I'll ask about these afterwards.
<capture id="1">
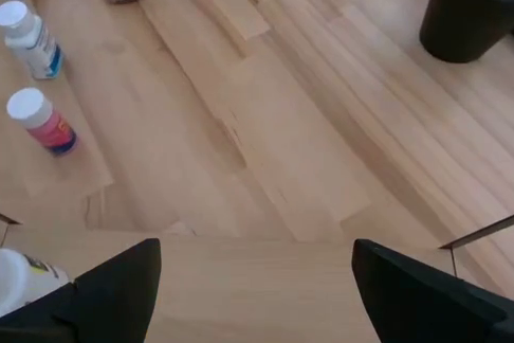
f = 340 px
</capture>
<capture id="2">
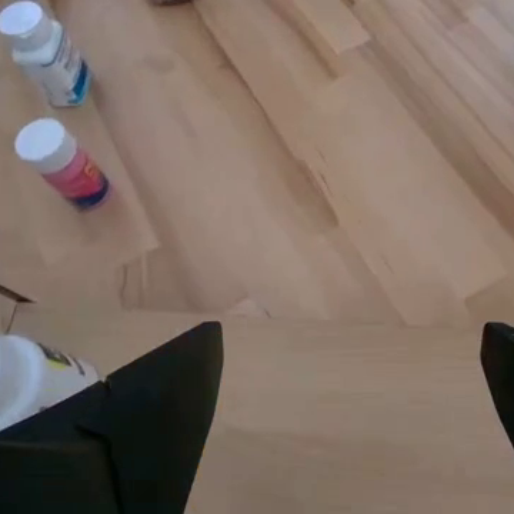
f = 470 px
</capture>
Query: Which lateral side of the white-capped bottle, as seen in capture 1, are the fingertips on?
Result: Right.
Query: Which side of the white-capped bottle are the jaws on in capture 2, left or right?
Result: Right.
